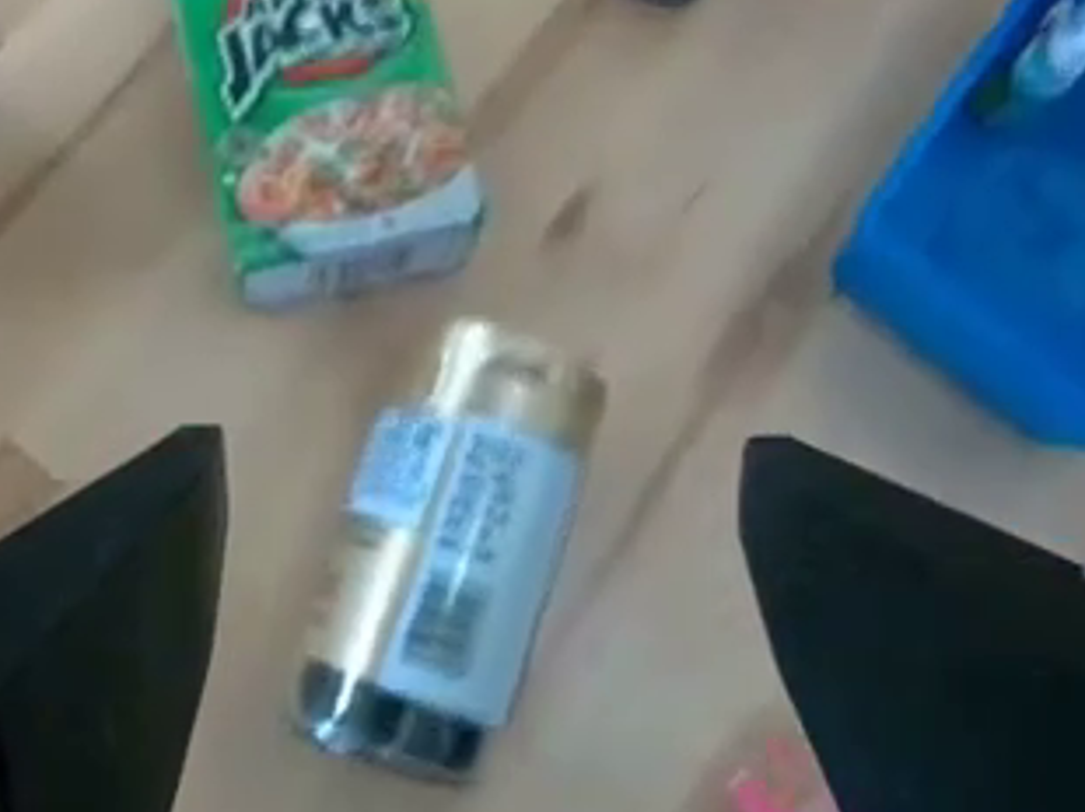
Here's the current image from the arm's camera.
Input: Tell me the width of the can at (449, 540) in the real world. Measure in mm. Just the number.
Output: 57
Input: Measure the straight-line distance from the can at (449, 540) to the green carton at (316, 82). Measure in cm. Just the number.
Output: 13.6
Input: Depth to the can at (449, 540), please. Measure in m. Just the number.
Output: 0.279
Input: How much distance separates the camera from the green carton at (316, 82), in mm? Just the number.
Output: 328
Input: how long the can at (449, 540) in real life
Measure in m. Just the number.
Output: 0.110
